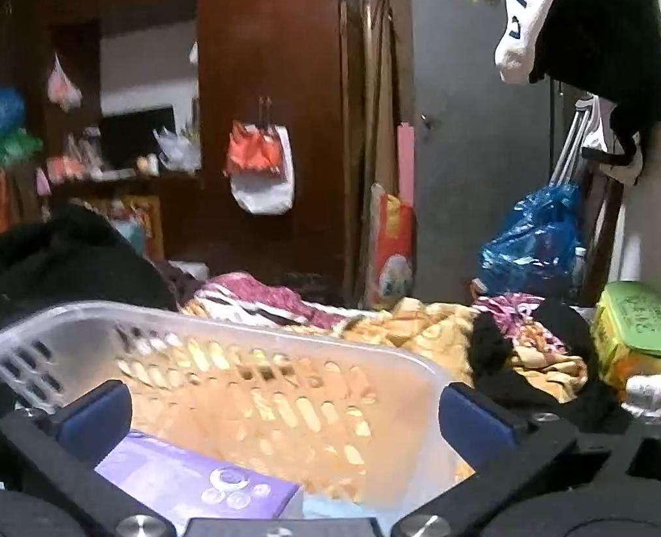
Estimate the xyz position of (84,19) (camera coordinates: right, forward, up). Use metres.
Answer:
(-1.493, 2.434, 1.559)

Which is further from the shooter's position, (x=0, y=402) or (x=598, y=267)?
(x=598, y=267)

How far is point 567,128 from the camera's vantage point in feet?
7.566

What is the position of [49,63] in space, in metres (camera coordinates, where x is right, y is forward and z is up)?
(-1.795, 2.559, 1.351)

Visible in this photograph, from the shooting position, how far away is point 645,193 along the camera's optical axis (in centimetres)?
111.4

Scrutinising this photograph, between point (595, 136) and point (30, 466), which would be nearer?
point (30, 466)

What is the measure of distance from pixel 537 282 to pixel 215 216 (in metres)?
1.769

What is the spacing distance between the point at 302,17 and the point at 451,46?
792 mm

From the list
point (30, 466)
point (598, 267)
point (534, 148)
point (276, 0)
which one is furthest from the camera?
point (534, 148)

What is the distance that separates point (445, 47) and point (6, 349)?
253.1 cm

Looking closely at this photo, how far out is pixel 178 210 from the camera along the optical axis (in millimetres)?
2635

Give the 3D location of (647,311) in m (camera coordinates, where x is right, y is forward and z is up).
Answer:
(0.735, 0.943, -0.096)

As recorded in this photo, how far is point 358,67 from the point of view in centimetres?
239.7

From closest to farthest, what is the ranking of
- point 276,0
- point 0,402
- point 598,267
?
1. point 0,402
2. point 598,267
3. point 276,0

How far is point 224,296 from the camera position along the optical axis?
4.230 feet

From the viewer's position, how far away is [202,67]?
235.0 cm

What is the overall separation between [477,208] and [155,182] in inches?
71.19

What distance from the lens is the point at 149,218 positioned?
263.7 centimetres

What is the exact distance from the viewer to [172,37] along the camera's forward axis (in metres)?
2.818

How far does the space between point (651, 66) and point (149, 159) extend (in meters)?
2.582

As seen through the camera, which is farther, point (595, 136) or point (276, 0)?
point (276, 0)

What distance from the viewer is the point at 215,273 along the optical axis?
265.1 centimetres

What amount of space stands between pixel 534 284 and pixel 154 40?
9.242 feet
